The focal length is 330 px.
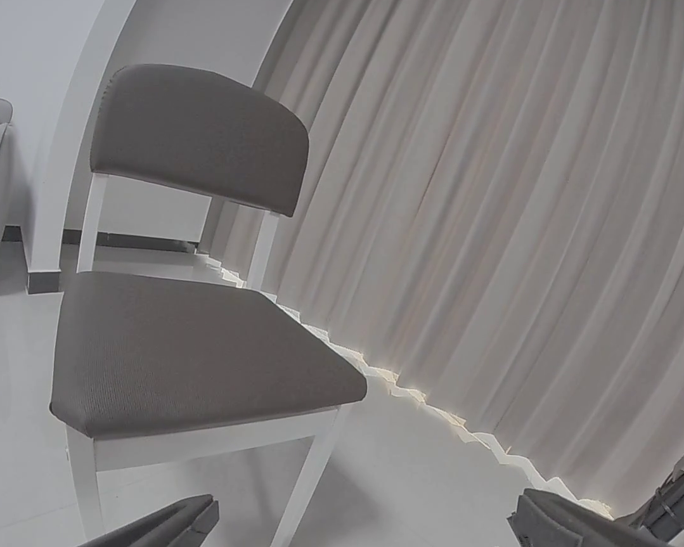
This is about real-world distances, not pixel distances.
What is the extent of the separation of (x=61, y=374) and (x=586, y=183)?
5.052 ft

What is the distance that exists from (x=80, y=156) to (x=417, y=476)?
2300 mm

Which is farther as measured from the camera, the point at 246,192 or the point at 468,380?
the point at 468,380

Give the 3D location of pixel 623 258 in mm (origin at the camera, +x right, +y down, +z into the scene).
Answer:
(1042, -103, 994)

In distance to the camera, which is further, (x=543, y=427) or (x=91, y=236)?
(x=543, y=427)

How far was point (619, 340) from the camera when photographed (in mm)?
971

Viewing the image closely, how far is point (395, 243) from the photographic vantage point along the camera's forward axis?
1584 mm

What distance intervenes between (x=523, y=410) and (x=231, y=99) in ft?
4.635

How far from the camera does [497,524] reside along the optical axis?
75.6cm

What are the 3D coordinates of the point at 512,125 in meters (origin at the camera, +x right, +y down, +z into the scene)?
(0.701, -0.648, 1.259)

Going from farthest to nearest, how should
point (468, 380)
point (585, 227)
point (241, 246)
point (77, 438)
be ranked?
1. point (241, 246)
2. point (468, 380)
3. point (585, 227)
4. point (77, 438)

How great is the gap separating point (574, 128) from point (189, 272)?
2182mm

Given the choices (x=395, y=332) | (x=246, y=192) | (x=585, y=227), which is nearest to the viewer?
(x=246, y=192)

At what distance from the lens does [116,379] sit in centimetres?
25.3

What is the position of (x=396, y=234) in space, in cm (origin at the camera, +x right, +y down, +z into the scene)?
(25.8, -19.1, 157.7)

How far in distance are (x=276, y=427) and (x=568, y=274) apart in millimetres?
1242

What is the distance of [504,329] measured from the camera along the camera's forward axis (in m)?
1.240

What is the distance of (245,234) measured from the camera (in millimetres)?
2148

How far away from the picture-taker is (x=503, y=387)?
47.20 inches

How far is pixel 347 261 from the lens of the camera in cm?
174.0

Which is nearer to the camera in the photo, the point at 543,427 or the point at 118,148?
the point at 118,148

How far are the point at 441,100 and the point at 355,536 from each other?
5.711 feet

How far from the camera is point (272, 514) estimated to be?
0.597 metres
